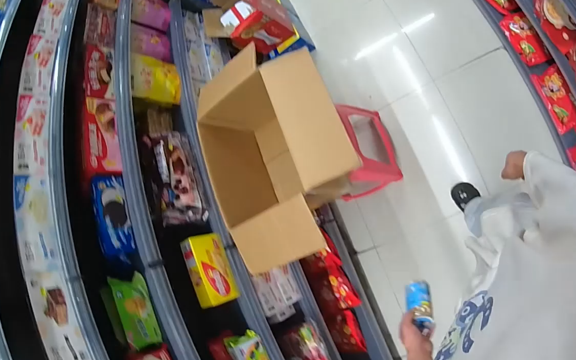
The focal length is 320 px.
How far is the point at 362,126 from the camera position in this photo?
58.97 inches

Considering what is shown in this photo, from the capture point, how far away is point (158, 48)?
3.910 ft

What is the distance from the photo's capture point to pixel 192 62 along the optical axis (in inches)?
52.49

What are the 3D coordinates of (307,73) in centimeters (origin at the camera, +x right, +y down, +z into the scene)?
(4.6, -28.8, 81.7)

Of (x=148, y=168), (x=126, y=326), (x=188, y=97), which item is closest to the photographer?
(x=126, y=326)

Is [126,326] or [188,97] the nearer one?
[126,326]

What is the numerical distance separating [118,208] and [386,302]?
125.8 centimetres

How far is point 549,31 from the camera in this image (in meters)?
0.617

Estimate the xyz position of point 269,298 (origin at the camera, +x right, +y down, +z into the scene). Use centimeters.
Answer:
(-7.6, 40.7, 103.7)

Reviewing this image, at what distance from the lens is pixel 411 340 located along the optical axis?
1.861 feet

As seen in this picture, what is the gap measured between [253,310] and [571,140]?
1320 millimetres

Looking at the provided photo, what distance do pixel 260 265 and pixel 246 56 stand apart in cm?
65.1

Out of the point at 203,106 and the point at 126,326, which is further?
the point at 203,106

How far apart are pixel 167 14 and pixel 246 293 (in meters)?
1.299

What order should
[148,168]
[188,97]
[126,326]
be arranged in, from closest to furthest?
[126,326] < [148,168] < [188,97]

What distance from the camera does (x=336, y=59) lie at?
1.606m

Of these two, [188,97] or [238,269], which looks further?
[188,97]

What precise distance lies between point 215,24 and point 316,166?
110.5 centimetres

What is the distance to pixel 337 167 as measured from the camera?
77.6 cm

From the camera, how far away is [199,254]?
0.904 m

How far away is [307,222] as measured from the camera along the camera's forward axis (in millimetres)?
781

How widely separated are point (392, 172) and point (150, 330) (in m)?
1.135

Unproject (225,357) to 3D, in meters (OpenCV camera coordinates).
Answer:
(-0.234, 0.584, 0.926)
